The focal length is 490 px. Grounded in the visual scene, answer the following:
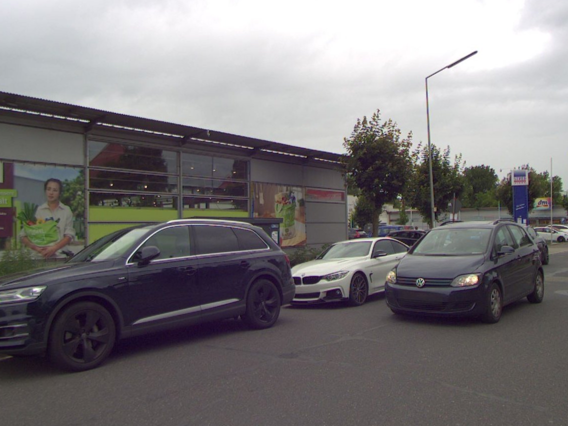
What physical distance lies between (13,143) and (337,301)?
10.2 m

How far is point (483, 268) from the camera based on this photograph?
7966 mm

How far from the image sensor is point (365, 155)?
22031 millimetres

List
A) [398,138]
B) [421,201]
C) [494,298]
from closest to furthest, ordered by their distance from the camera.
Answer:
[494,298], [398,138], [421,201]

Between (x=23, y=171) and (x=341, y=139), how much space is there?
45.2 ft

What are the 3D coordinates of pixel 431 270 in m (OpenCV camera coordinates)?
(2.38, 0.89, 8.03)

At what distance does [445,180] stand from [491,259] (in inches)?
900

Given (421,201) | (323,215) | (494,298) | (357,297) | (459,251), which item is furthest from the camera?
(421,201)

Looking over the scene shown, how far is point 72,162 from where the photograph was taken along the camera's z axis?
1518 centimetres

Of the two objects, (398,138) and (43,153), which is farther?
(398,138)

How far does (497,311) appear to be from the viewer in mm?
7949

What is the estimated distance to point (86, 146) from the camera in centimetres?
1578

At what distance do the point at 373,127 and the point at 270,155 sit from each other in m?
4.72

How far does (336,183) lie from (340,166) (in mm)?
3044

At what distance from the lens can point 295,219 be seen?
77.4 ft

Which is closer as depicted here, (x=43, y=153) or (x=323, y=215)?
(x=43, y=153)

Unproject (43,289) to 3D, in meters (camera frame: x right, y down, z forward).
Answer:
(-2.70, 0.82, 5.46)

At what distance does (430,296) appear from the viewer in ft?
25.9

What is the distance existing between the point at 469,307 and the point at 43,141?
12.6m

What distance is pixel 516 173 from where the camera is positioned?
40791mm

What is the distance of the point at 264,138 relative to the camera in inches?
780

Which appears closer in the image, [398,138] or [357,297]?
[357,297]

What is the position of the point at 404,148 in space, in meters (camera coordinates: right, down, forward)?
(5.38, -2.80, 22.22)
